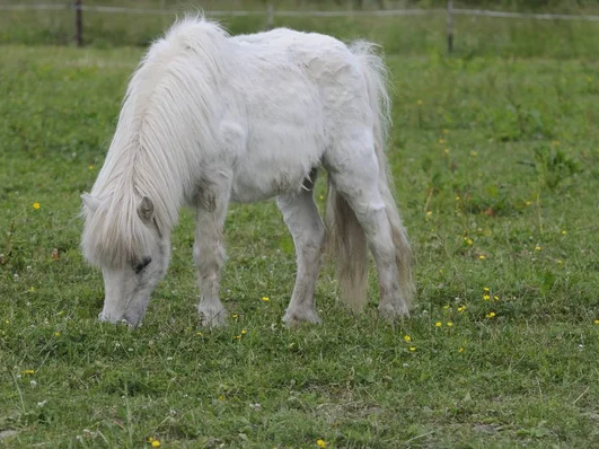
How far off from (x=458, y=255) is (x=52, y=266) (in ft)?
9.25

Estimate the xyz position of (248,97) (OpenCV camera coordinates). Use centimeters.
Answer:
(-27, -67, 1180)

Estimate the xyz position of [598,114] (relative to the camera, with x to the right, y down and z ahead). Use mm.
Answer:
(3444, -1267, 25857)

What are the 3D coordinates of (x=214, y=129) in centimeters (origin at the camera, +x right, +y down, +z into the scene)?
(-43, -48, 1129)

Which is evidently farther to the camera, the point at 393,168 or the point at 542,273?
the point at 393,168

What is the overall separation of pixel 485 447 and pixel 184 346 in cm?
230

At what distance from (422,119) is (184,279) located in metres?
11.5

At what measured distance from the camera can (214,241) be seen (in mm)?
11428

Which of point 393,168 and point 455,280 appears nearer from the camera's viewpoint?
point 455,280

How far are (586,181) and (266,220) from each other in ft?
11.9

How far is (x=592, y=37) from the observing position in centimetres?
3821

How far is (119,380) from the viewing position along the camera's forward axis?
974 cm

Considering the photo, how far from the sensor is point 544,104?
87.2ft

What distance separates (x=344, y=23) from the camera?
131ft

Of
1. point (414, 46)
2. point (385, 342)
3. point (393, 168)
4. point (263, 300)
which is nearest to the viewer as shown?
point (385, 342)

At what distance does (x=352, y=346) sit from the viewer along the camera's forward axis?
11.0 m

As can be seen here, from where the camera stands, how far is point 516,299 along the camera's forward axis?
42.2 feet

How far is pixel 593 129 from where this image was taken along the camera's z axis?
2422 centimetres

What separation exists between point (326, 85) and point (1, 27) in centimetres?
2795

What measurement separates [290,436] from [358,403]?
98 centimetres

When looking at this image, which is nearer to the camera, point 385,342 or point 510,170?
point 385,342

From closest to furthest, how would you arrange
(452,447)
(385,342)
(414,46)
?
1. (452,447)
2. (385,342)
3. (414,46)

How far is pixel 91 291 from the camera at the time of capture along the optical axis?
506 inches
